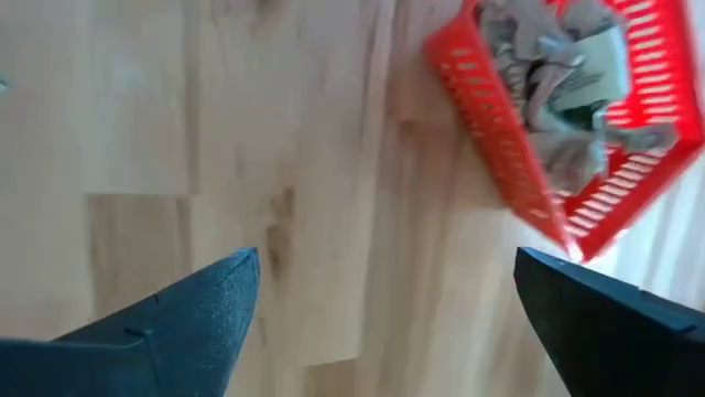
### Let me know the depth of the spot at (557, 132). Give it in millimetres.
184mm.

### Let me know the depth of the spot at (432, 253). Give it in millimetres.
219mm.

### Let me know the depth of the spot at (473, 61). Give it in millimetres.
152mm.

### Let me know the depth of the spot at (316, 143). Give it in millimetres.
177mm.

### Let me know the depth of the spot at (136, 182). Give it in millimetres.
152mm.

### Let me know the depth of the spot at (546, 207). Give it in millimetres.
174mm.

